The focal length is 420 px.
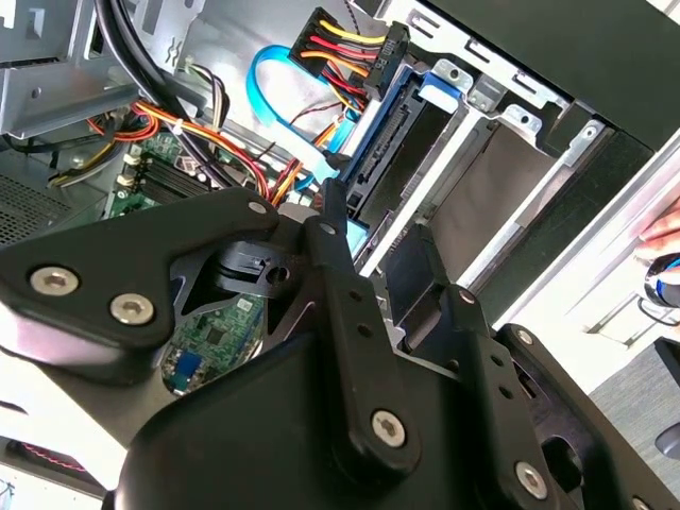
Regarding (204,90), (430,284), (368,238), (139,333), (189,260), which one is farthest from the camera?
(204,90)

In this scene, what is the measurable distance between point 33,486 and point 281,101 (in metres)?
0.344

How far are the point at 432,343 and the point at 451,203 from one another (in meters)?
0.232

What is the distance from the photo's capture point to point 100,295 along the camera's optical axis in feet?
0.222

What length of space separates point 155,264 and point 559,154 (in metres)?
0.159

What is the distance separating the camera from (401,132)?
0.187 m

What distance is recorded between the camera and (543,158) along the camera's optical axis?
0.189m

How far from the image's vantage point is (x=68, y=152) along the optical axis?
1.157 feet

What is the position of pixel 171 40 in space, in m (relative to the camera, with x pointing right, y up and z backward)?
(-0.104, 0.132, -0.260)

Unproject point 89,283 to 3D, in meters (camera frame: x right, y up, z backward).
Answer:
(-0.041, -0.005, -0.069)

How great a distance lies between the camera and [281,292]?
0.115m

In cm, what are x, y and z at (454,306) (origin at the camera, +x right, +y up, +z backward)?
(3.2, -1.5, -11.6)

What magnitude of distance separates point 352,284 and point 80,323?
0.175 ft

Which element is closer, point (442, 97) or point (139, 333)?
point (139, 333)

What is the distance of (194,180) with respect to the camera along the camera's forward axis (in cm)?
34.2

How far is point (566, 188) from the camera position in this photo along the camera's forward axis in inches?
6.77

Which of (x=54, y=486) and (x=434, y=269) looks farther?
(x=54, y=486)

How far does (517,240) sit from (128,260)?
162 mm

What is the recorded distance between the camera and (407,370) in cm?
8.9

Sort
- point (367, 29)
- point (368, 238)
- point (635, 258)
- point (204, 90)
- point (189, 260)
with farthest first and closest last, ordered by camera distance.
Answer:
point (635, 258) > point (204, 90) > point (367, 29) > point (368, 238) > point (189, 260)

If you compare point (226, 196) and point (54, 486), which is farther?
point (54, 486)

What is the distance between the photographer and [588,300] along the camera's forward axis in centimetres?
39.5

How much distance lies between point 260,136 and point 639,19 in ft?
0.860
